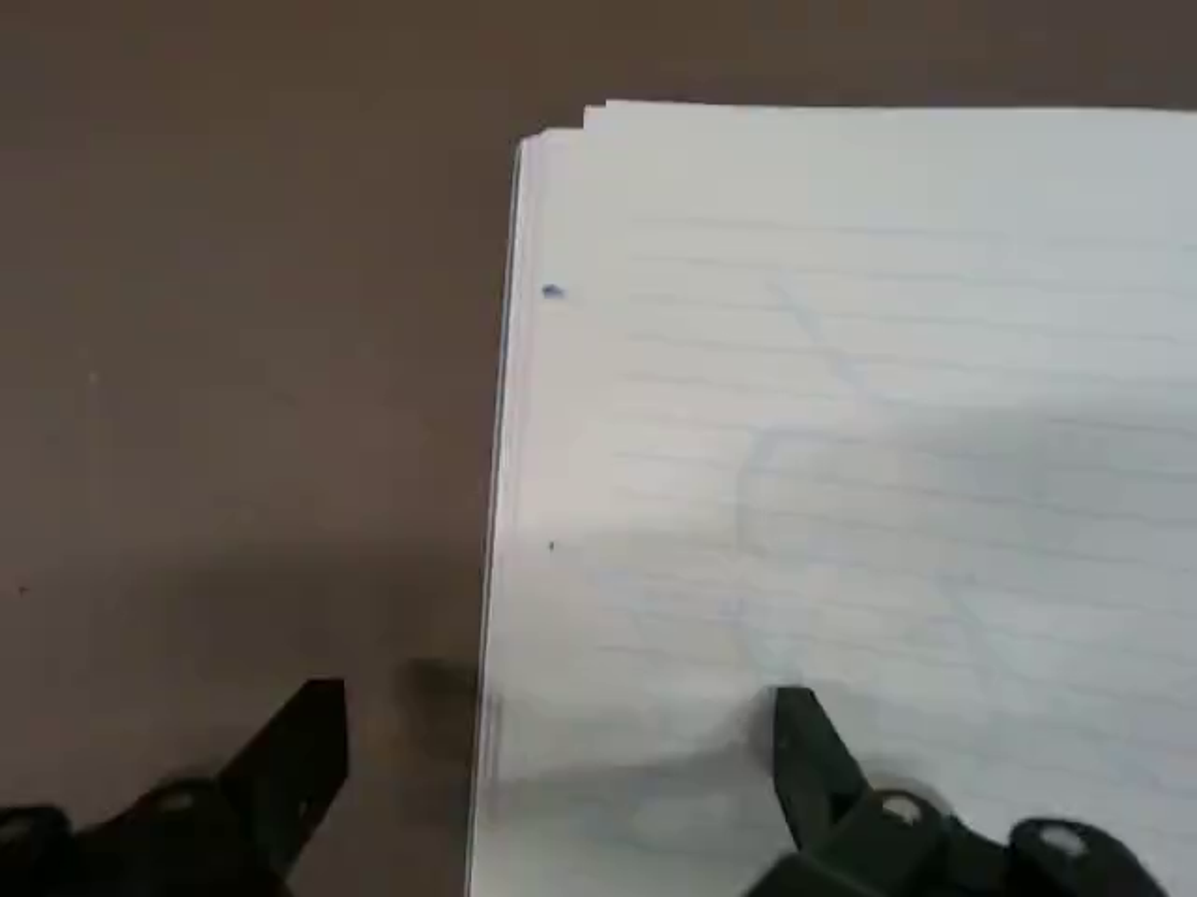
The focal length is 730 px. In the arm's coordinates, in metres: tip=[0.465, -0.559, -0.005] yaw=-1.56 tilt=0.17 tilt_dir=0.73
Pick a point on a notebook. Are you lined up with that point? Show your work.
Notebook: at (850, 406)
Spot straight below the gripper: (563, 693)
Gap right in the picture ≈ 0.058 m
Gap up in the picture ≈ 0.060 m
Picture right, in the arm's axes = (cos(yaw), sin(yaw)) = (cos(-1.56), sin(-1.56)) = (0.011, -1.000)
Picture up, in the arm's axes = (-sin(yaw), cos(yaw)) = (1.000, 0.011)
Move = gap right · picture right + gap up · picture up = 0.058 · (0.011, -1.000) + 0.060 · (1.000, 0.011) = (0.061, -0.057) m
Target = tip + move = (0.465, -0.559) + (0.061, -0.057) = (0.526, -0.616) m
Distance to move = √(0.061² + (-0.057)²) = 0.083 m
Lined up (within 0.02 m)? 0.083 ≥ 0.02, so no
